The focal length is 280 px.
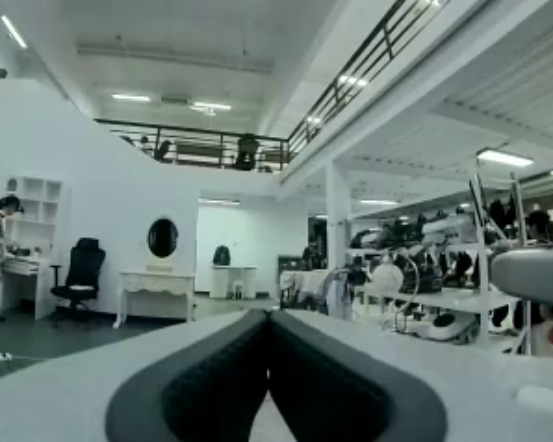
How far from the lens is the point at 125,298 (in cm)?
340.6

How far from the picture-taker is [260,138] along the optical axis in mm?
6082

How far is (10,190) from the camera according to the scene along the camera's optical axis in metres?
3.04

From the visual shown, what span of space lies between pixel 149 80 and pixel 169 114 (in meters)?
1.29

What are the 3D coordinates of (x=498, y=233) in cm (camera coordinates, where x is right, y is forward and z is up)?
(150.3, 165.7, -13.3)

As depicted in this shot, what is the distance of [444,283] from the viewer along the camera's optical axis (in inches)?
97.64

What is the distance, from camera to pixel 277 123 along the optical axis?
8.02 m

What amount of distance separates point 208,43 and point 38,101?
412.2cm

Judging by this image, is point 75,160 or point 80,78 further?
point 80,78

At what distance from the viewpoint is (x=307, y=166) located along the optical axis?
451.7 centimetres

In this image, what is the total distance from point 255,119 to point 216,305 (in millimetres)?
6285

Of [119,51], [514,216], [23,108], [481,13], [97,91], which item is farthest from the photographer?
[97,91]

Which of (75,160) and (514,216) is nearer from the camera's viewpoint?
(514,216)

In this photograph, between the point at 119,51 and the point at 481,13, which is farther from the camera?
the point at 119,51

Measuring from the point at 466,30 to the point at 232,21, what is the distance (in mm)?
5293

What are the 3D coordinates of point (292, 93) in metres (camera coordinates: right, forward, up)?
(0.386, 6.047, 2.939)

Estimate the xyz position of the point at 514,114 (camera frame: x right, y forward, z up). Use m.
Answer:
(2.776, 2.527, 1.109)

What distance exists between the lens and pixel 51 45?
4.58 meters

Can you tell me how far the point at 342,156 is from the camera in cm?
353.3

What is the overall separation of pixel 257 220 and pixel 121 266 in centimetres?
361.9

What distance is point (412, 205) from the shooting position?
2460mm

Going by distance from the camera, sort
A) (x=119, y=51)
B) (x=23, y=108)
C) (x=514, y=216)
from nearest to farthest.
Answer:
(x=514, y=216)
(x=23, y=108)
(x=119, y=51)

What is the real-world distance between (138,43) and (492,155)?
759.7 cm
